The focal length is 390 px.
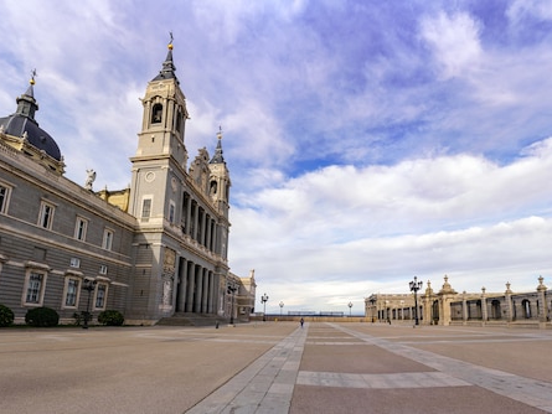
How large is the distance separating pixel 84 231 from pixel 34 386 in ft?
102

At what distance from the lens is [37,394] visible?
5789 mm

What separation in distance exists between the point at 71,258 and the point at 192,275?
21702 mm

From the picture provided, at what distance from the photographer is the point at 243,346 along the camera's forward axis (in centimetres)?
1595

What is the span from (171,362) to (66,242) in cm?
2617

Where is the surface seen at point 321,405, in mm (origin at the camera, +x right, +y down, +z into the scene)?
(683, 2907, 5628)

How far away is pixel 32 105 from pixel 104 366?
65562mm

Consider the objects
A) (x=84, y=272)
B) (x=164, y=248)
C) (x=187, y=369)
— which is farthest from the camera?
(x=164, y=248)

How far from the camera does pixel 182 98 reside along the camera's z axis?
169 ft

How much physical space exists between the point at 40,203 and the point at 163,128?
19.1m

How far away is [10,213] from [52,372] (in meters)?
23.3

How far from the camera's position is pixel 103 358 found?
10226mm

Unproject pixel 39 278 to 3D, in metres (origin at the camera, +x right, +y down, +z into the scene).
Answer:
(-16.98, 5.15, 29.40)

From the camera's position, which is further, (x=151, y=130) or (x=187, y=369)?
(x=151, y=130)

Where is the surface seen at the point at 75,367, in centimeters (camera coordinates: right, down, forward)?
(-418, 337, 849)

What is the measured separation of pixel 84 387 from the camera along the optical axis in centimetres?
642

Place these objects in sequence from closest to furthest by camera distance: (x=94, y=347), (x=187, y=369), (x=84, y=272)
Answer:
(x=187, y=369)
(x=94, y=347)
(x=84, y=272)

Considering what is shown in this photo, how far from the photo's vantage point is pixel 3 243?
85.5 ft

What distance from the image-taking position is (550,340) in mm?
19360

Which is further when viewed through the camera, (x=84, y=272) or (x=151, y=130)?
(x=151, y=130)

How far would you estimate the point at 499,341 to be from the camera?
1862 cm

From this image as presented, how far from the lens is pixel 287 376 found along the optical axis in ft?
26.8

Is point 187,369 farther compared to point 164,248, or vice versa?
point 164,248
